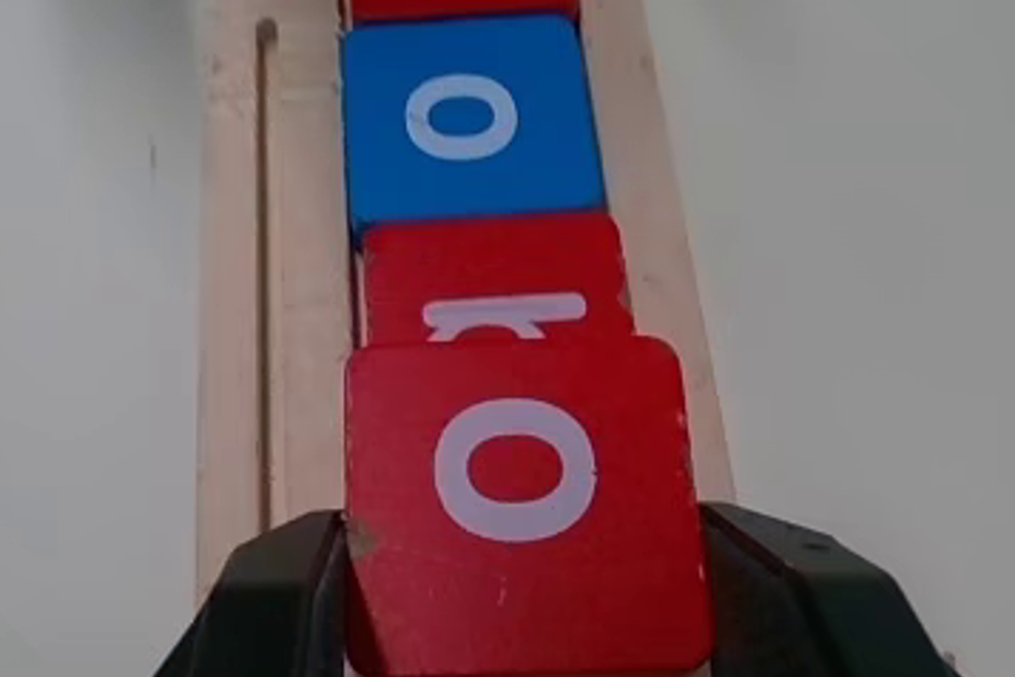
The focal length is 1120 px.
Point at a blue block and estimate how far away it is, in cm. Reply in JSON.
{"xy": [467, 112], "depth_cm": 12.7}
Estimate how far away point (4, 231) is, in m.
0.133
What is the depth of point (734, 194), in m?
0.136
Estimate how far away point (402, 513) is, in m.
0.095
